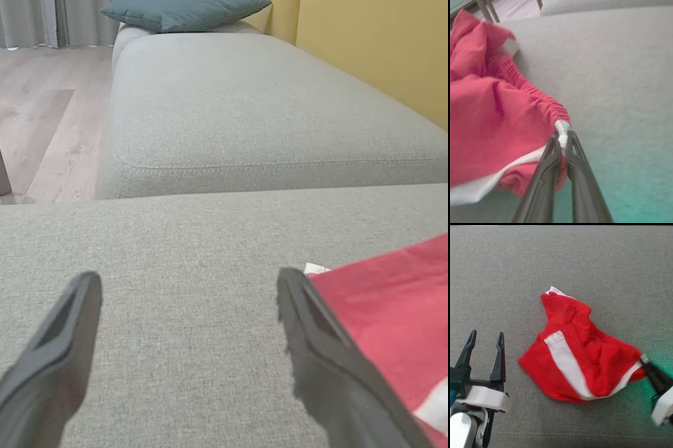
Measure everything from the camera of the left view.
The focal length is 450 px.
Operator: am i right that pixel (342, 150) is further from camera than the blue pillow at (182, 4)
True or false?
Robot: False
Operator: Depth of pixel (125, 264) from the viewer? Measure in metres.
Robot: 0.324
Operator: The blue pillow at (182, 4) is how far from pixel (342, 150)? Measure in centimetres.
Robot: 119.5
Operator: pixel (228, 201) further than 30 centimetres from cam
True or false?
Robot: True
